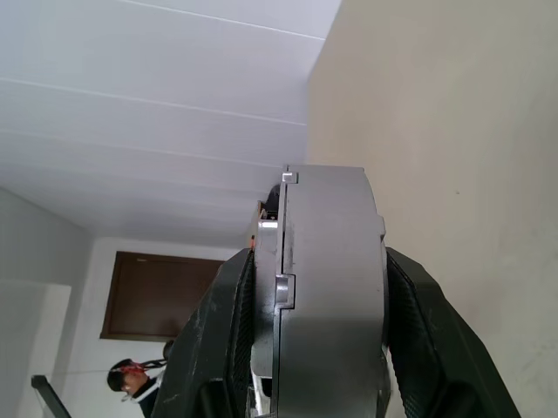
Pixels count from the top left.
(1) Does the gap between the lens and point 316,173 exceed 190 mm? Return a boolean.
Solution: False
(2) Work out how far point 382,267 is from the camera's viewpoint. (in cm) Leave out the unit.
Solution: 7.8
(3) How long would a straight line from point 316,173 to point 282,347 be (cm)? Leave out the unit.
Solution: 4.8
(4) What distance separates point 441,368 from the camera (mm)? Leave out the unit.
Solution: 62
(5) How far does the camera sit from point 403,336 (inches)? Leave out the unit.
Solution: 2.9
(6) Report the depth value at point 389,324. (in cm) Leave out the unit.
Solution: 8.3
